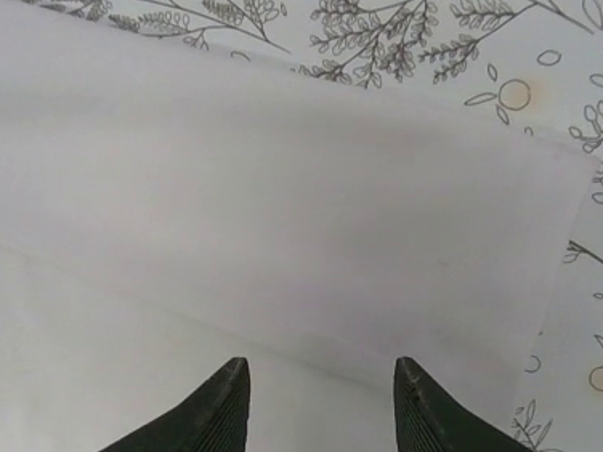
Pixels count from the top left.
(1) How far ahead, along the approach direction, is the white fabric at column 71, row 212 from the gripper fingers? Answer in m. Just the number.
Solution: 0.081
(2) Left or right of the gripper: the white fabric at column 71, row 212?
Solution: left
